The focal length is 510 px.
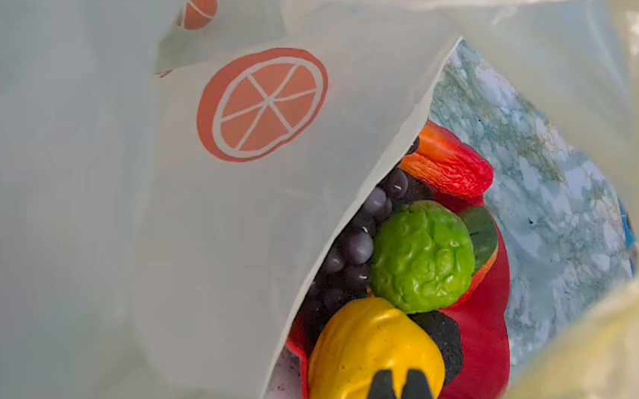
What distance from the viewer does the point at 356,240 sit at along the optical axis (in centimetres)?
31.0

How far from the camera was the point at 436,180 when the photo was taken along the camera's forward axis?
38.8 cm

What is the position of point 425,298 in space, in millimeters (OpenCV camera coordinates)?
(66, 53, 307)

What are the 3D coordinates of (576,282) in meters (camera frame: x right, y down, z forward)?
(0.335, 0.100, 0.635)

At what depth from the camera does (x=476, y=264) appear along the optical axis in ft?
1.233

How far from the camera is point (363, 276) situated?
12.51 inches

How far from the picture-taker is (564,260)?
62.7 cm

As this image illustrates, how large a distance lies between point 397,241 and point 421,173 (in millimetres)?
92

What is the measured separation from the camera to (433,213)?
1.038ft

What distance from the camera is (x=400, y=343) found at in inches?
11.11

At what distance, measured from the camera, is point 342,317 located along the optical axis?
0.986 feet

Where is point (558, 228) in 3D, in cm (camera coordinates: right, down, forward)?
(31.5, 3.5, 63.5)

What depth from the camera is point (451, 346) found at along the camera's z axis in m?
0.362
